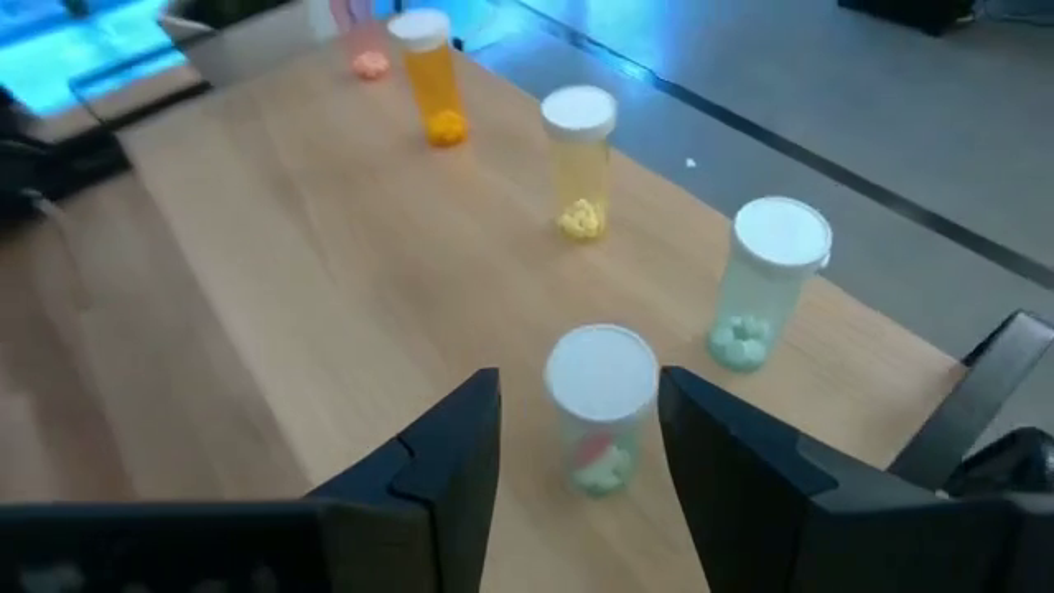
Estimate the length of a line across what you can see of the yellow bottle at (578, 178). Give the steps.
Real size ≈ 6.4 cm
Edge pixels: (578, 86), (578, 239)
Size in pixels = 239 − 86 = 153 px
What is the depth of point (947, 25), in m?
2.12
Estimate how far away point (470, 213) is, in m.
0.25
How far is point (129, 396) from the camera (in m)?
0.38
